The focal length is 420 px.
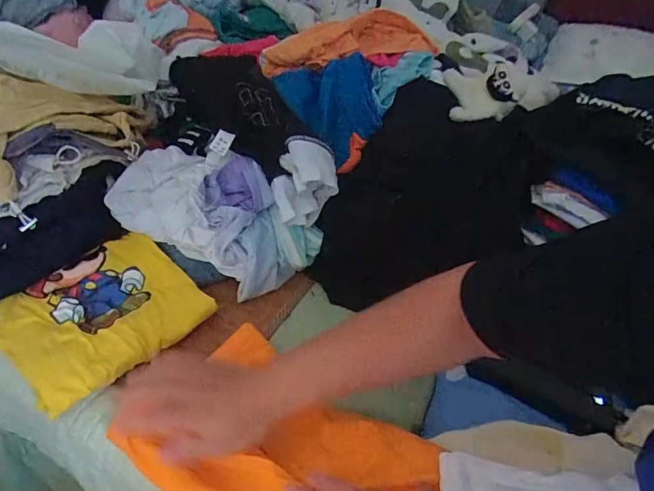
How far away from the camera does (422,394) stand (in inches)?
20.01

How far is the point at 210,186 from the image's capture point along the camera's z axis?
1.918ft

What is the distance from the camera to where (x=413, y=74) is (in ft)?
2.269

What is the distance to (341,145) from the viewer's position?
0.686 m

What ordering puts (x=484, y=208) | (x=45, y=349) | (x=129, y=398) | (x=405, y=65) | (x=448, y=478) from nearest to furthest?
(x=448, y=478)
(x=129, y=398)
(x=45, y=349)
(x=484, y=208)
(x=405, y=65)

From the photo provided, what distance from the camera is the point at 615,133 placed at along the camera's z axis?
2.194ft

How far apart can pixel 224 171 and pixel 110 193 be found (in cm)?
17.7

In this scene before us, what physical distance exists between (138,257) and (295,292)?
222 mm

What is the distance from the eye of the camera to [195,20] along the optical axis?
0.997m

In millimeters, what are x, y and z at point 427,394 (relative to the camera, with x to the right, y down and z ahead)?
(116, 173, 508)

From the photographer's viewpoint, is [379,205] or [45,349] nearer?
[45,349]

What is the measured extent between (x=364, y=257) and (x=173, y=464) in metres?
0.353

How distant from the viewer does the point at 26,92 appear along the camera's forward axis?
485mm

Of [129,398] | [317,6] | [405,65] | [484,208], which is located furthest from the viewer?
[317,6]

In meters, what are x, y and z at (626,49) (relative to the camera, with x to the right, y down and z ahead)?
(0.960, -0.630, 1.398)

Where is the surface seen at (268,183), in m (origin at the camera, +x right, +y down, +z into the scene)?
(-0.078, -0.083, 0.562)

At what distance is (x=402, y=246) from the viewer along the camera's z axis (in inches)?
24.39

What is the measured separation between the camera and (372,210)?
602 millimetres

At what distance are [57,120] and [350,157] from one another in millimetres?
411

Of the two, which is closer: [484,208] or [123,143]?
[123,143]

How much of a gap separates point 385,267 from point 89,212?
41.4cm

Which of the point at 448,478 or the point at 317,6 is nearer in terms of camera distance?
the point at 448,478

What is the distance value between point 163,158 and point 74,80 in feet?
0.515
